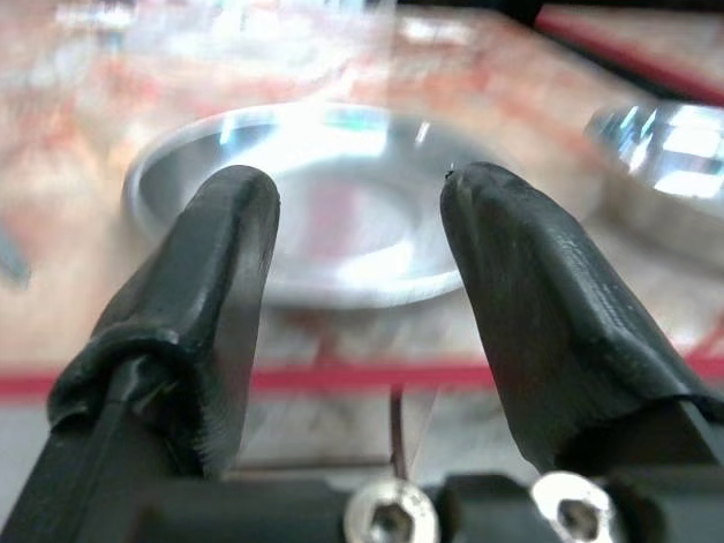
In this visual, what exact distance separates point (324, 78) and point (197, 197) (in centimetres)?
42.0

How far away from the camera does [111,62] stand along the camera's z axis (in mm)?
457

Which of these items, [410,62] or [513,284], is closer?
[513,284]

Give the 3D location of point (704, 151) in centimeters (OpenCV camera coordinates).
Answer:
(20.2, -7.1, 27.1)

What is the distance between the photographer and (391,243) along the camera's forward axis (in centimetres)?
23.1

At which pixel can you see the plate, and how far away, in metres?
[338,191], 0.269 metres

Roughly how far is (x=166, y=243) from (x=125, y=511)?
0.034m

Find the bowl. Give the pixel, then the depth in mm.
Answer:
(665, 146), 273 mm

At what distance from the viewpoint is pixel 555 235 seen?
65 millimetres

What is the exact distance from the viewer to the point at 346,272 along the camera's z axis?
209mm

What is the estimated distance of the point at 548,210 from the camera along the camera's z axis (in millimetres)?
70

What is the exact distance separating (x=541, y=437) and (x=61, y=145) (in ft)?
1.148

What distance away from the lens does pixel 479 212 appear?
0.081 m

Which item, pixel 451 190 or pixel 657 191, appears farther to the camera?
pixel 657 191

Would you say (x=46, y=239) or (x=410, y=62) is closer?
(x=46, y=239)

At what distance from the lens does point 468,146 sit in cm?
27.2

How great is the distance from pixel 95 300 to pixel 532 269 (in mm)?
182

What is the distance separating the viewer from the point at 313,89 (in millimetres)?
425

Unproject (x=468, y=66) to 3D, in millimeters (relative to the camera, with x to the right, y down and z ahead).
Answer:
(129, -249, 555)
